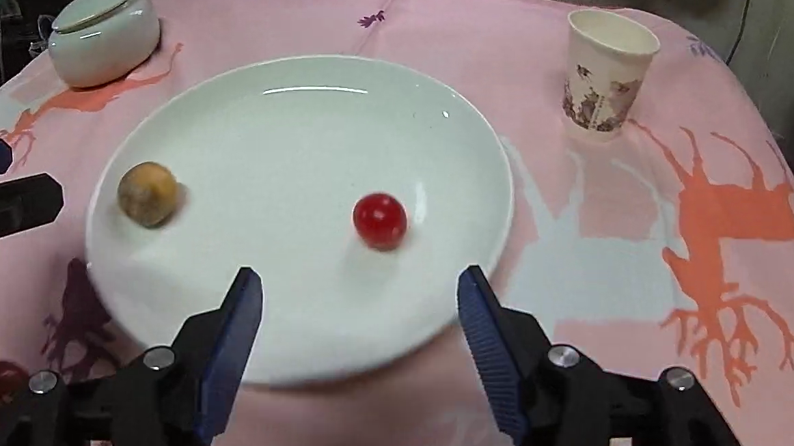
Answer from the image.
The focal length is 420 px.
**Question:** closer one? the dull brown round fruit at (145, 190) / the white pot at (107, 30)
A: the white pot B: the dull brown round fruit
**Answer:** B: the dull brown round fruit

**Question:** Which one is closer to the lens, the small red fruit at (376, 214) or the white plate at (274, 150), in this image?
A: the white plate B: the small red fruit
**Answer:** B: the small red fruit

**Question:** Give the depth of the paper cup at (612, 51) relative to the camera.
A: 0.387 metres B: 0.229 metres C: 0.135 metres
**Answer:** B: 0.229 metres

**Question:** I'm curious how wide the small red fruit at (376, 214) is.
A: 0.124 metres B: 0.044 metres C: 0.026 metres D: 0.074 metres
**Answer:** C: 0.026 metres

